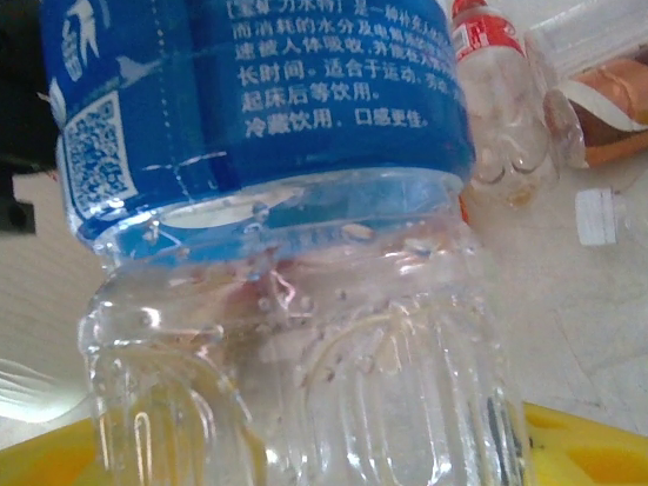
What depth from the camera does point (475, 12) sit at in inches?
15.21

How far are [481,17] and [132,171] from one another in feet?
1.261

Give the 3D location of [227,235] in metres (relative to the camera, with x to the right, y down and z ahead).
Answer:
(-0.013, -0.001, 0.065)

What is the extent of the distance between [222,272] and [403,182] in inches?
1.17

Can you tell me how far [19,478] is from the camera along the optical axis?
2.52 inches

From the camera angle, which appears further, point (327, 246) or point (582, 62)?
point (582, 62)

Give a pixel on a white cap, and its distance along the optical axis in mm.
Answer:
[594,217], 252 mm

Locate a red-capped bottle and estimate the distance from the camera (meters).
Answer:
(494, 93), 0.331 meters

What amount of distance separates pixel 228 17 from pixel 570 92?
275mm

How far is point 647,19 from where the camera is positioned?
301 mm

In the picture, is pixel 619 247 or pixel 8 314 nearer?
pixel 619 247

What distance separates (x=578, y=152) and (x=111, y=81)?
293 mm

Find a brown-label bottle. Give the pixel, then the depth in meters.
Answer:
(641, 81), 0.263 meters

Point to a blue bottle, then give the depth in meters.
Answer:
(253, 81), 0.062 meters

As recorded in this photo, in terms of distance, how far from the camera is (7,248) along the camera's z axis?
37.3 cm

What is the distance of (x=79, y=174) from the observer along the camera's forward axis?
2.69 inches

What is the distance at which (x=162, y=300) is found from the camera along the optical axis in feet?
0.219

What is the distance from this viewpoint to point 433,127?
72 millimetres

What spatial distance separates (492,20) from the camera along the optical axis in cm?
36.7

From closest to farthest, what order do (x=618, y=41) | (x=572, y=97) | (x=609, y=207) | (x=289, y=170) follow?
1. (x=289, y=170)
2. (x=609, y=207)
3. (x=572, y=97)
4. (x=618, y=41)

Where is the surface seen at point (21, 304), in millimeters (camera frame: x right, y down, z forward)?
(-252, 51, 384)
